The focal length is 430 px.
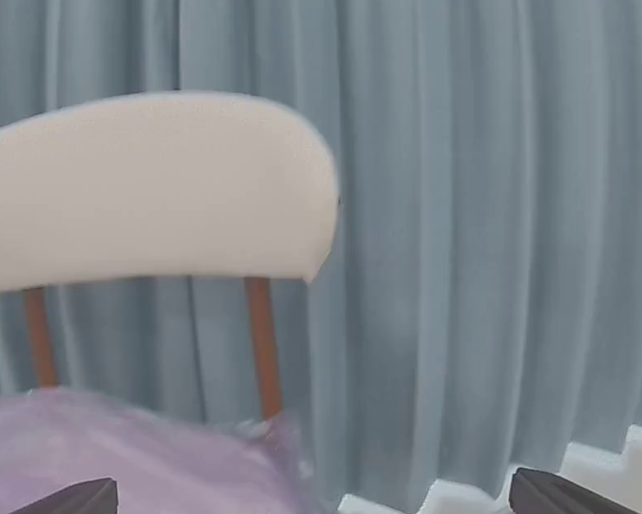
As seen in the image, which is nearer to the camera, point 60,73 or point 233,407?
point 60,73

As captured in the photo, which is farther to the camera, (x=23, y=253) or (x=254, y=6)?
(x=254, y=6)

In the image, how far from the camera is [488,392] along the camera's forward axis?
794mm

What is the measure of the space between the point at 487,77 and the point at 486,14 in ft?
0.387

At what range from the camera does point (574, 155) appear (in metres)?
0.747

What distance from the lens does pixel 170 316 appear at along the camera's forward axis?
650 millimetres

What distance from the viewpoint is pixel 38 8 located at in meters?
0.548

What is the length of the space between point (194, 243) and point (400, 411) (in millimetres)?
535

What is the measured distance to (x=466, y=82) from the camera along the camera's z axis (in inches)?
28.67

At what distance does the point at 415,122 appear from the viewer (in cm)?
67.4

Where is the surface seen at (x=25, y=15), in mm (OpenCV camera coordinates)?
(-477, -398, 546)

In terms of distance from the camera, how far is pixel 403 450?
2.579ft

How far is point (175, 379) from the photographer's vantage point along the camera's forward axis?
0.674m

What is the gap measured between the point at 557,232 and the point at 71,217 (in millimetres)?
828

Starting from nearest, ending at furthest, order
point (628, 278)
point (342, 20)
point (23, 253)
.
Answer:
point (23, 253), point (342, 20), point (628, 278)

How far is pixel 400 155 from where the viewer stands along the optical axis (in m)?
0.691

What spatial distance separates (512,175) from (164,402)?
0.728 m

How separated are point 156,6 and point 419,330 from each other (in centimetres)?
67.7

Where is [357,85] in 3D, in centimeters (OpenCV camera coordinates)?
(6.3, -29.4, 70.0)

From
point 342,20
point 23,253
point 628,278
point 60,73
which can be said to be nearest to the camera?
point 23,253

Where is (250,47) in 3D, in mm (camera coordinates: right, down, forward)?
(-113, -345, 650)

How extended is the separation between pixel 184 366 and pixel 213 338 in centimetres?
7.6

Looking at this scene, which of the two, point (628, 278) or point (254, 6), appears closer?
point (254, 6)
